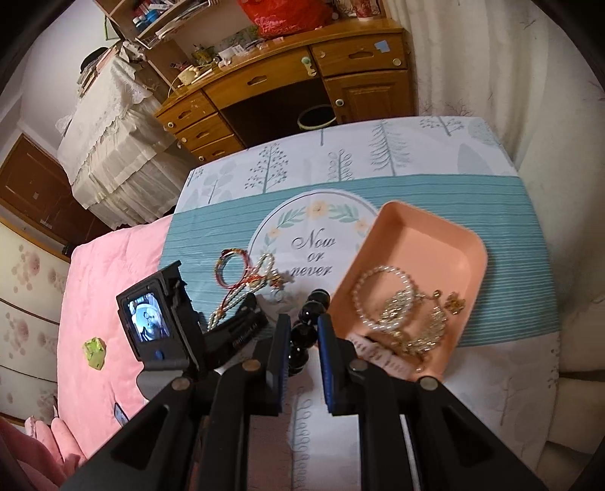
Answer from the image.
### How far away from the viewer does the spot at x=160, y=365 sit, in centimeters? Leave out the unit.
17.4

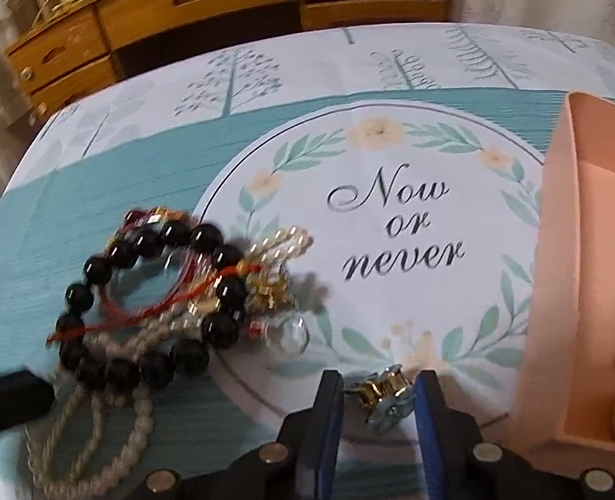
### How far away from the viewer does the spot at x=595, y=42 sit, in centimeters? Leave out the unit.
28.9

